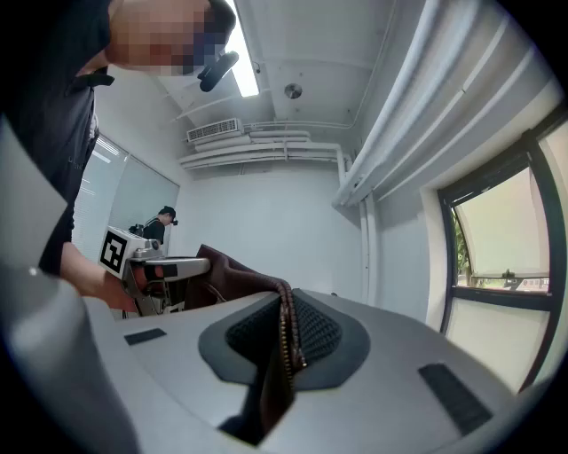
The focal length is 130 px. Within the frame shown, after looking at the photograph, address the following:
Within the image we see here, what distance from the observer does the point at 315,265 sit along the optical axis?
1.90 meters

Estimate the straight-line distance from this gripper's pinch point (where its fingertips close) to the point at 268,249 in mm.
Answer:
1950

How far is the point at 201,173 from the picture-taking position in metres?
2.45

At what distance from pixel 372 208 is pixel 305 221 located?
95.6 centimetres

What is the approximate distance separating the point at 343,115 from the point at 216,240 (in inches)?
115.43

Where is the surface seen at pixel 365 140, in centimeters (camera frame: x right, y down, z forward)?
(114.4, -123.1, 156.2)

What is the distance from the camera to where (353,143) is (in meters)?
2.01

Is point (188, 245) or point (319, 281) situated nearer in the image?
point (319, 281)

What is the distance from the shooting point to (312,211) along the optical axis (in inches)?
81.43

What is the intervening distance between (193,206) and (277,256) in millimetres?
1872

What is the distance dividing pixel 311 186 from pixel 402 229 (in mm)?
1466

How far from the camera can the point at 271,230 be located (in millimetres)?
2072

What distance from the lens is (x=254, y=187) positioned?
2.25m

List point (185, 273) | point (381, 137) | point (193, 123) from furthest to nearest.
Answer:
point (193, 123) > point (381, 137) > point (185, 273)

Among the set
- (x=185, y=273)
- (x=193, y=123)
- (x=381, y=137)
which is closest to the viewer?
(x=185, y=273)

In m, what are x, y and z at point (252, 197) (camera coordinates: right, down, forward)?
(-0.553, -0.496, 2.215)

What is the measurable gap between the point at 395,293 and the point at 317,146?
210.8 cm

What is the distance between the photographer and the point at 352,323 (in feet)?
0.19

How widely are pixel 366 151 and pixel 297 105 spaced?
1572mm

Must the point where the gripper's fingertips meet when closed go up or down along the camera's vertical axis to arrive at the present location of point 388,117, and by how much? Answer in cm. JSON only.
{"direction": "up", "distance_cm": 67.8}

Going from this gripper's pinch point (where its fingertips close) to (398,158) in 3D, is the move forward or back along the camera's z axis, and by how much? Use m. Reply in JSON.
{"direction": "forward", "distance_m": 0.689}

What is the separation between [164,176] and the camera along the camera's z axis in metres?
1.75

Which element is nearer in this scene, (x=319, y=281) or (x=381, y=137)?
(x=381, y=137)

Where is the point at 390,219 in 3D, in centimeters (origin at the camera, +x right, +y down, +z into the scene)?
(122.7, -8.1, 132.4)

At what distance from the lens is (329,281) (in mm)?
1834

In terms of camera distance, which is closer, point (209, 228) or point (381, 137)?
point (381, 137)

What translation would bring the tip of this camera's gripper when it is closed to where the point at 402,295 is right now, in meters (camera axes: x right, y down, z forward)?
(1.201, 0.654, 0.911)
